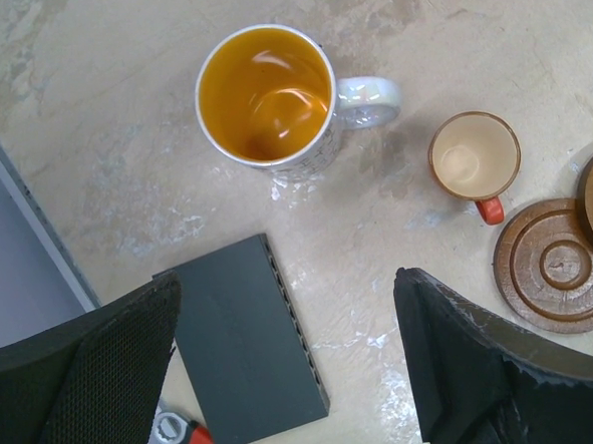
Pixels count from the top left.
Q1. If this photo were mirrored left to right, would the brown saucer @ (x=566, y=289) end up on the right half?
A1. No

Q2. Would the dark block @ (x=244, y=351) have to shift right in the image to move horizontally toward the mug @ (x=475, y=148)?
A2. Yes

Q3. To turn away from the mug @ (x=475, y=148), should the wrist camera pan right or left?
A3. Left

